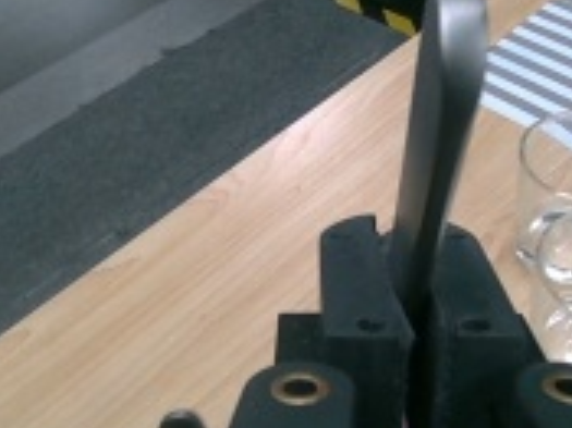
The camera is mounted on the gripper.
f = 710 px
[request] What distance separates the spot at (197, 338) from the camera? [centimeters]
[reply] About 44.7 cm.
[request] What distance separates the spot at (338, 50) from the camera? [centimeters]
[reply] About 160.9 cm.
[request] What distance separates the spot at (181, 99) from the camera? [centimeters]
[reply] About 155.8 cm.
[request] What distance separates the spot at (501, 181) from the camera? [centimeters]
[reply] About 49.9 cm.
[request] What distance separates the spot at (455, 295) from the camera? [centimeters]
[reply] About 8.5 cm.
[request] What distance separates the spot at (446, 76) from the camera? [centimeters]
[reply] About 6.8 cm.
